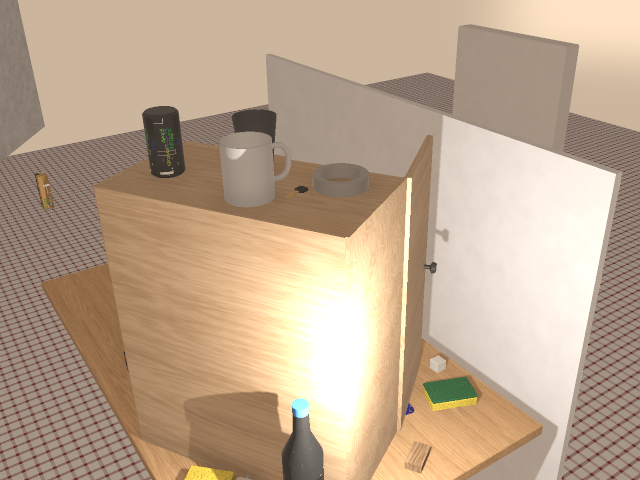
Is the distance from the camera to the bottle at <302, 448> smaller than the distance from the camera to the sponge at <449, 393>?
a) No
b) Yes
b
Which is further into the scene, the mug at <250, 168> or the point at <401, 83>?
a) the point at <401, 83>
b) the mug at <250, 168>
a
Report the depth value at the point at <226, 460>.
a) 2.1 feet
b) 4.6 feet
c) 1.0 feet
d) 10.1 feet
b
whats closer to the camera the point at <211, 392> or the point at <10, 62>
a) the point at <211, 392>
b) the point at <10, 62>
a
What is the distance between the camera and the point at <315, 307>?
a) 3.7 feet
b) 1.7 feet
a
